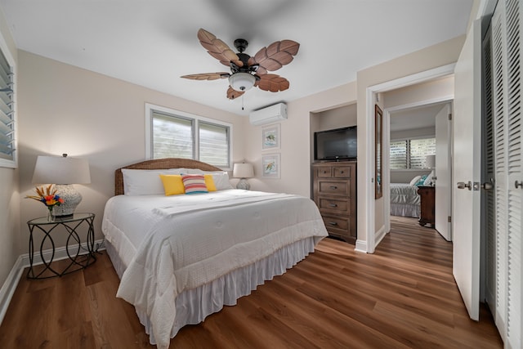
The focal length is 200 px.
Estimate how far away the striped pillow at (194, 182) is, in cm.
294.7
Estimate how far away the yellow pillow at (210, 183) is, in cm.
324.2
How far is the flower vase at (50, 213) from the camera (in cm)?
205.3
